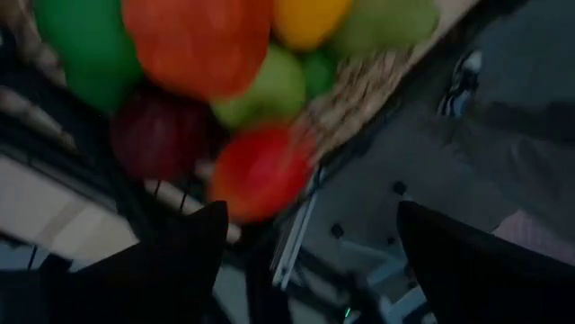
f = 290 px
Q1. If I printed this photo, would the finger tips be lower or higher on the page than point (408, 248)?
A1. higher

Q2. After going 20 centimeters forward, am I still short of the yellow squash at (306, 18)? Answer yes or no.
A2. no

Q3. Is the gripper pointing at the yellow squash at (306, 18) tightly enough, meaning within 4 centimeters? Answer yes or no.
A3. no

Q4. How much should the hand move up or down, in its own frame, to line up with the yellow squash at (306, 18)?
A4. up by 7.8 centimeters

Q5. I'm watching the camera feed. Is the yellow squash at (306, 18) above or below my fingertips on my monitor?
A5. above

